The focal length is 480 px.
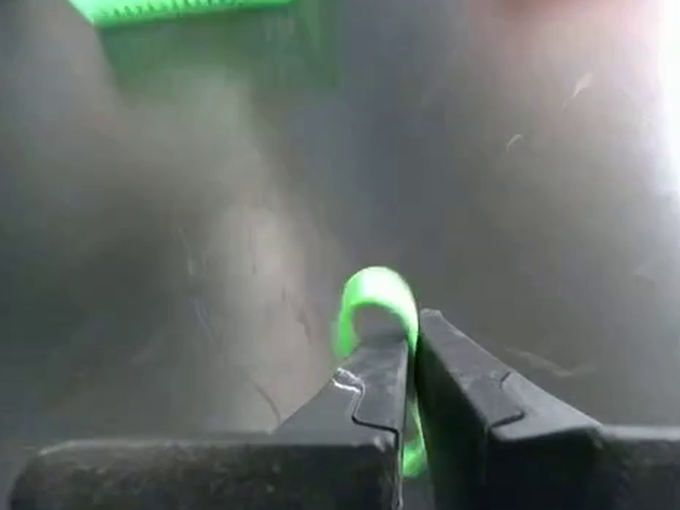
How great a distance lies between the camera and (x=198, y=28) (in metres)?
0.273

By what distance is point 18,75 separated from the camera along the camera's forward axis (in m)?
0.267

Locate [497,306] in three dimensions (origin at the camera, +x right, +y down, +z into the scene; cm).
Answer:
(5.5, 1.8, 16.5)

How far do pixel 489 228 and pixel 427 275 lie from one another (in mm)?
32

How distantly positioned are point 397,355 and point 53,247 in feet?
0.577

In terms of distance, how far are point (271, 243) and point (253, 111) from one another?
0.077 meters

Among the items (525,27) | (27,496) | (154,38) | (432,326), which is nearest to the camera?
(27,496)

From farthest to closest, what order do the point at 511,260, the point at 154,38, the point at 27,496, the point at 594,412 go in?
the point at 154,38, the point at 511,260, the point at 594,412, the point at 27,496

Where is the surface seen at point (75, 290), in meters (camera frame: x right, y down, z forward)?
(-0.101, 0.013, 0.189)

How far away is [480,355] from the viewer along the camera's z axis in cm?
7.9

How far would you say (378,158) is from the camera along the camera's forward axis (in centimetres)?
20.7

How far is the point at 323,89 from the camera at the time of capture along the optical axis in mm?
234

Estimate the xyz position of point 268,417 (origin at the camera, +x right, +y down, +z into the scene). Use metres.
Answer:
(-0.023, 0.052, 0.154)

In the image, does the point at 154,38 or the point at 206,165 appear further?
the point at 154,38

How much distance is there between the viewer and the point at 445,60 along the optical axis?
0.774 feet

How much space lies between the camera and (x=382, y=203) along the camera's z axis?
0.636ft

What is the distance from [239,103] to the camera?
0.774 ft

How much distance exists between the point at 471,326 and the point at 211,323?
92 mm

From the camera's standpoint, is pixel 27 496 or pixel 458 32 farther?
pixel 458 32

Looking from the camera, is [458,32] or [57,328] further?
[458,32]

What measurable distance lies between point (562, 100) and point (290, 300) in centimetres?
15.3

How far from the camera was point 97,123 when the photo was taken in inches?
9.42
